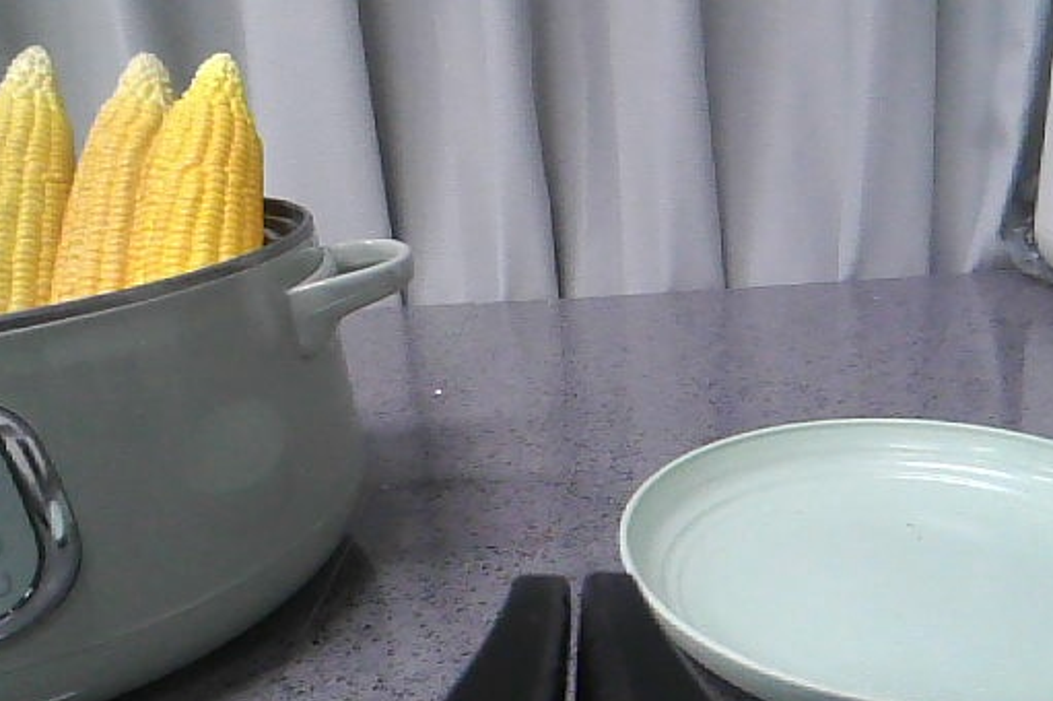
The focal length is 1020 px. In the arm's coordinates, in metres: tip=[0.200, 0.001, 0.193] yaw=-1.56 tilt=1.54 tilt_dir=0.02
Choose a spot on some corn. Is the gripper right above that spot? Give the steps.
Corn: at (21, 157)
Where the gripper would land: below the image
Error right in the image ≈ -0.229 m
Error up in the image ≈ 0.337 m
Image right, in the arm's axes = (cos(yaw), sin(yaw)) = (cos(-1.56), sin(-1.56)) = (0.011, -1.000)
Image up, in the arm's axes = (-sin(yaw), cos(yaw)) = (1.000, 0.011)
Move = error right × image right + error up × image up = -0.229 × (0.011, -1.000) + 0.337 × (1.000, 0.011) = (0.334, 0.233) m
Goal = tip + move = (0.200, 0.001) + (0.334, 0.233) = (0.534, 0.234) m
Length of the move = √(0.334² + 0.233²) = 0.407 m
Lined up (within 0.02 m)? 0.407 ≥ 0.02, so no
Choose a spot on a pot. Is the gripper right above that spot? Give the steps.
Pot: at (139, 456)
Where the gripper would land: below the image
Error right in the image ≈ -0.129 m
Error up in the image ≈ 0.169 m
Image right, in the arm's axes = (cos(yaw), sin(yaw)) = (cos(-1.56), sin(-1.56)) = (0.011, -1.000)
Image up, in the arm's axes = (-sin(yaw), cos(yaw)) = (1.000, 0.011)
Move = error right × image right + error up × image up = -0.129 × (0.011, -1.000) + 0.169 × (1.000, 0.011) = (0.168, 0.131) m
Goal = tip + move = (0.200, 0.001) + (0.168, 0.131) = (0.368, 0.132) m
Length of the move = √(0.168² + 0.131²) = 0.213 m
Lined up (within 0.02 m)? 0.213 ≥ 0.02, so no
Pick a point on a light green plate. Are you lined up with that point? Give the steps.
Light green plate: at (903, 580)
Where the gripper would land: below the image
Error right in the image ≈ 0.108 m
Error up in the image ≈ 0.208 m
Image right, in the arm's axes = (cos(yaw), sin(yaw)) = (cos(-1.56), sin(-1.56)) = (0.011, -1.000)
Image up, in the arm's axes = (-sin(yaw), cos(yaw)) = (1.000, 0.011)
Move = error right × image right + error up × image up = 0.108 × (0.011, -1.000) + 0.208 × (1.000, 0.011) = (0.209, -0.106) m
Goal = tip + move = (0.200, 0.001) + (0.209, -0.106) = (0.409, -0.105) m
Length of the move = √(0.209² + (-0.106)²) = 0.234 m
Lined up (within 0.02 m)? 0.234 ≥ 0.02, so no
